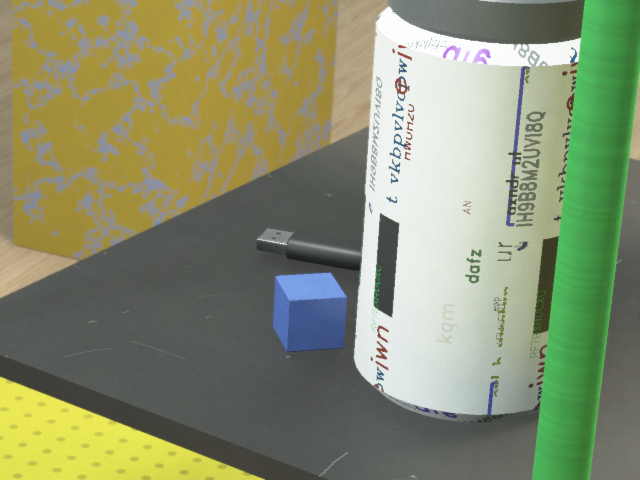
### Would you say the spot at (153, 23) is behind the spot at (85, 374), depth-wise, from the camera's view?
A) No B) Yes
B

### farther from camera: the spot at (466, 198) than the USB stick seen at (312, 248)?
A) Yes B) No
B

### What is the depth separation between the spot at (364, 250) and the spot at (110, 143), the farther of the two?
A) 515 centimetres B) 249 centimetres
B

